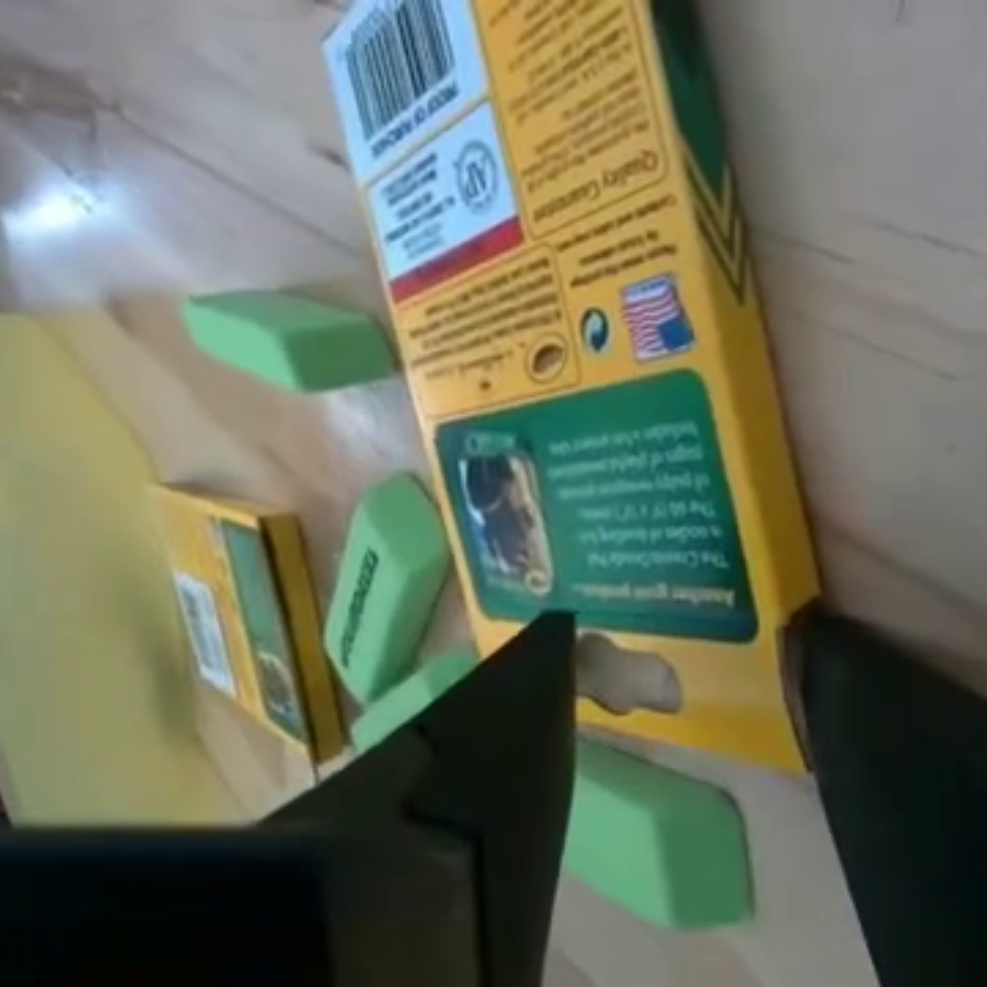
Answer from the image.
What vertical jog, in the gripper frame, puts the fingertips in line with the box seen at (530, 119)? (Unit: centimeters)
Shift 6.1cm up.

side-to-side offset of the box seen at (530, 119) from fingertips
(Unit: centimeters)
Something like 2.0cm to the left.

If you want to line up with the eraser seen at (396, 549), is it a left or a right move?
Hmm, left.

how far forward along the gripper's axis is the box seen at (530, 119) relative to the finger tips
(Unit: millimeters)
It's 24mm.

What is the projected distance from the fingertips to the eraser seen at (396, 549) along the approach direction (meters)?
The eraser seen at (396, 549): 0.062m.

